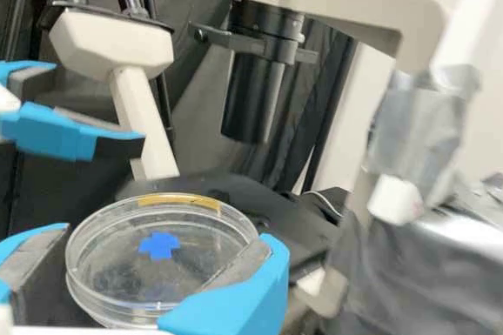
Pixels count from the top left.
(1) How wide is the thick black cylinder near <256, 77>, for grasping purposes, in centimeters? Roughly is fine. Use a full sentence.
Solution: Width-wise, the thick black cylinder near <256, 77> comes in at 4 cm.
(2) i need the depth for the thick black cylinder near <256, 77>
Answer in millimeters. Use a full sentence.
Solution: Looking through the camera, the thick black cylinder near <256, 77> is about 317 mm away.
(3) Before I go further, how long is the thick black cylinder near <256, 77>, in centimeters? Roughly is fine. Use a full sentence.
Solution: At its longest, the thick black cylinder near <256, 77> measures roughly 7 cm.
